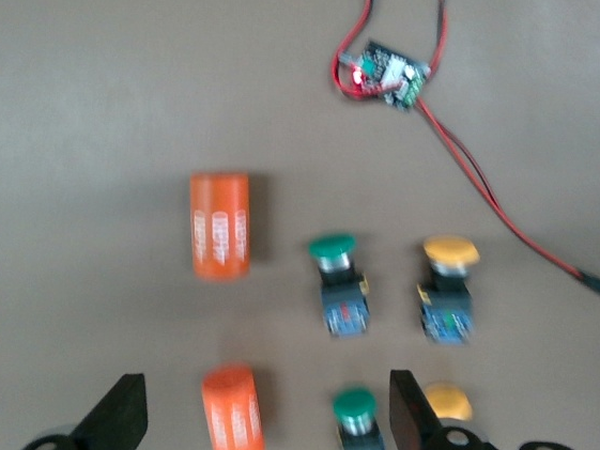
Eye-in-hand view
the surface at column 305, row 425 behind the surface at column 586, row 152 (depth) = 8.2 cm
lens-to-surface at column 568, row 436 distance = 36.5 cm
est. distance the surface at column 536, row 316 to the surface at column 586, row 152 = 13.7 cm
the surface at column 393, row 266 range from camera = 34.8 cm
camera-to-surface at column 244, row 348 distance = 38.0 cm
